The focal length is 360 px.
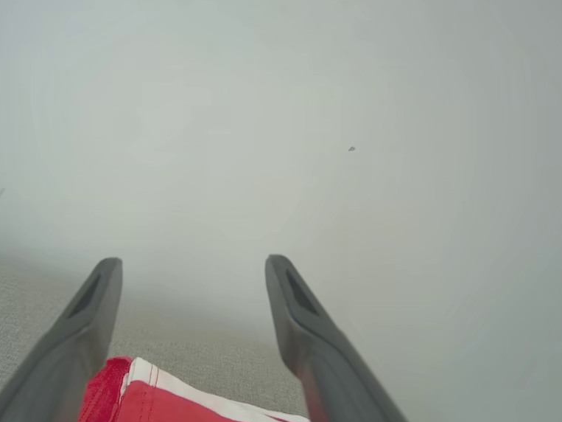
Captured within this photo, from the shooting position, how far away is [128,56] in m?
0.362

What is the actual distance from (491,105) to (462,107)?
0.028 m

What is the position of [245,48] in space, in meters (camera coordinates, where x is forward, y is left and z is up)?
(0.372, 0.036, 0.157)

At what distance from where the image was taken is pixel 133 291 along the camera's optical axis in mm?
479

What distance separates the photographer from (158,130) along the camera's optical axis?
39.4 centimetres

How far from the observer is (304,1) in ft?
1.182

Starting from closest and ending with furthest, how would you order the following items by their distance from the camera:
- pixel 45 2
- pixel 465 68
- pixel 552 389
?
pixel 45 2 → pixel 465 68 → pixel 552 389

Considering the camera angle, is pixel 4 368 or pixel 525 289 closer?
pixel 4 368

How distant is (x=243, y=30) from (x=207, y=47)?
3.7 cm

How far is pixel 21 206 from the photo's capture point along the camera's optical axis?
1.350 ft

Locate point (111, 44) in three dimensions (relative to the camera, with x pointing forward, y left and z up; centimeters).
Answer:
(35.6, 16.8, 16.7)

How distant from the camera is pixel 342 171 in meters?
0.432

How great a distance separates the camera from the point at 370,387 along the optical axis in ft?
0.233

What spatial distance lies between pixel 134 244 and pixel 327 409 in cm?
43.0

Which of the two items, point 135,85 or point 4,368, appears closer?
point 4,368

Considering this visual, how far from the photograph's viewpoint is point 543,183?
0.451 meters

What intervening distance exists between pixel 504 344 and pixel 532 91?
13.50 inches

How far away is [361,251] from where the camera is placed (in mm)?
478

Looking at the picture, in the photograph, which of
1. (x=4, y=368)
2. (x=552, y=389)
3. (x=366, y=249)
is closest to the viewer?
(x=4, y=368)

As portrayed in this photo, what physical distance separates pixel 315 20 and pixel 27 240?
0.428 m

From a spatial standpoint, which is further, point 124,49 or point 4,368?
point 124,49

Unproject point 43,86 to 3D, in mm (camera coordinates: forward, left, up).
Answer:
(362, 251, 136)

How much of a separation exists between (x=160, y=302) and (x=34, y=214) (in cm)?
20.7
